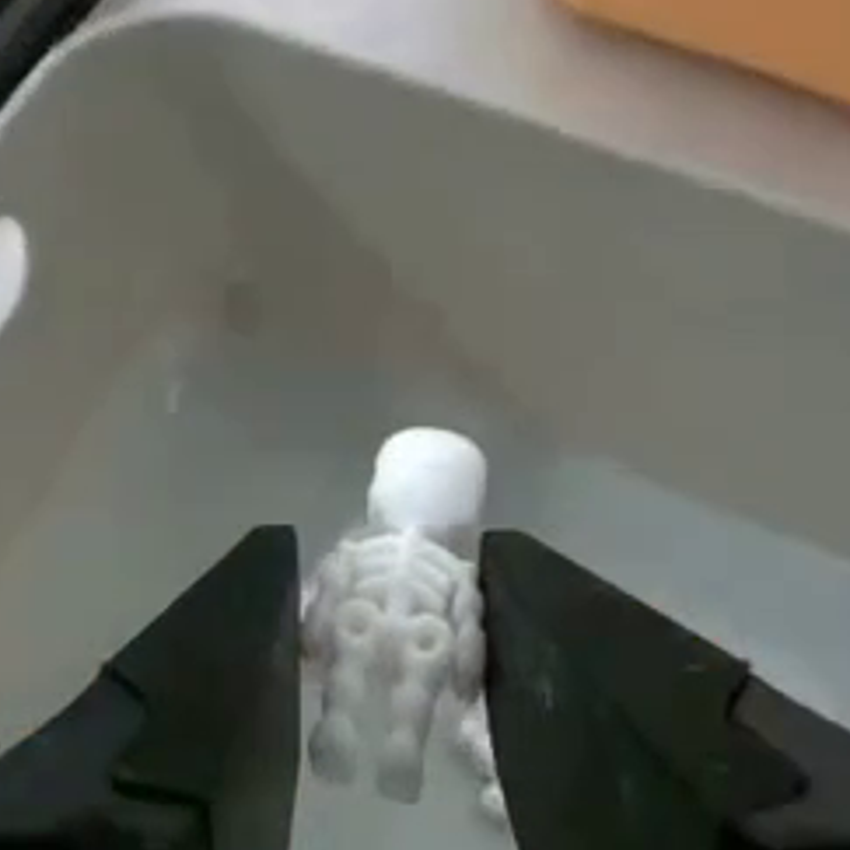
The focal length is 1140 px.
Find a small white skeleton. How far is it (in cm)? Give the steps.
Location: (393, 592)
Opposite edges: (388, 440), (406, 803)
Size in pixels = √((406 - 388)² + (803 - 440)²) = 363 px
True size ≈ 3.4 cm
Distance from the camera = focal length · true size / size in pixels = 1140 · 3.4 / 363 = 10.7 cm
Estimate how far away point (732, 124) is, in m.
0.279
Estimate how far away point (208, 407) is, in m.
0.229
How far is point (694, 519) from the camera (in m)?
0.219
